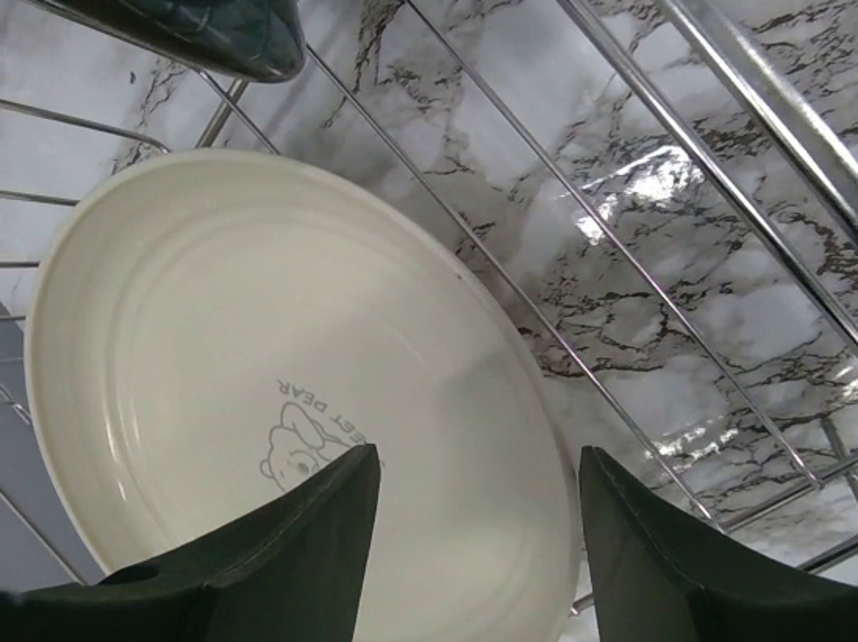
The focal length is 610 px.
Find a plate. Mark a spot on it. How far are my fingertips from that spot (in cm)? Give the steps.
Where the fingertips would meet: at (477, 459), depth ≈ 14.9 cm
Plate: at (241, 321), depth ≈ 20.6 cm
Ahead = object depth - fingertip depth = 20.6 - 14.9 = 5.7 cm
Right of the fingertips ≈ -8.2 cm
Down from the fingertips ≈ -3.9 cm
Distance = sqrt(ahead^2 + right^2 + down^2) = sqrt(5.7^2 + (-8.2)^2 + (-3.9)^2) = 10.7 cm
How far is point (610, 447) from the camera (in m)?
0.207
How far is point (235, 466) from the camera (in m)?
0.231
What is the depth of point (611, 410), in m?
0.203
